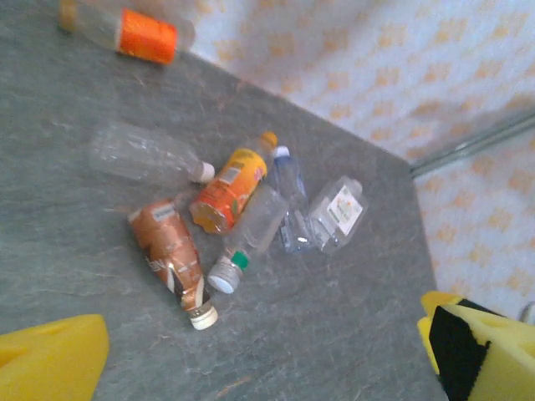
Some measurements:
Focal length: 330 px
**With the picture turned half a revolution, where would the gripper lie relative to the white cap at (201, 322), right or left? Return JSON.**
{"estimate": "left"}

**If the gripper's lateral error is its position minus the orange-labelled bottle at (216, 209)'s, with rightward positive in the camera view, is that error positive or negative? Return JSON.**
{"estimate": "positive"}

